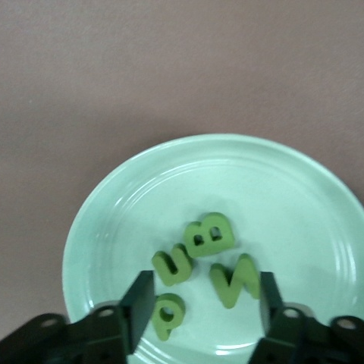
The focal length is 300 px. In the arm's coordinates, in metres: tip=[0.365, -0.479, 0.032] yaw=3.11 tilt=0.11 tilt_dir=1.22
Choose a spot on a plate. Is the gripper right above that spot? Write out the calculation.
Plate: pixel (283, 190)
Spot straight below the gripper: (210, 271)
Gap right in the image ≈ 0.046 m
Gap up in the image ≈ 0.052 m
Image right, in the arm's axes = (cos(yaw), sin(yaw)) = (cos(3.11), sin(3.11)) = (-1.000, 0.032)
Image up, in the arm's axes = (-sin(yaw), cos(yaw)) = (-0.032, -1.000)
Move = gap right × image right + gap up × image up = 0.046 × (-1.000, 0.032) + 0.052 × (-0.032, -1.000) = (-0.048, -0.051) m
New position = tip + move = (0.365, -0.479) + (-0.048, -0.051) = (0.317, -0.530) m
Length of the move = √((-0.048)² + (-0.051)²) = 0.070 m
Lined up (within 0.02 m)? 0.070 ≥ 0.02, so no
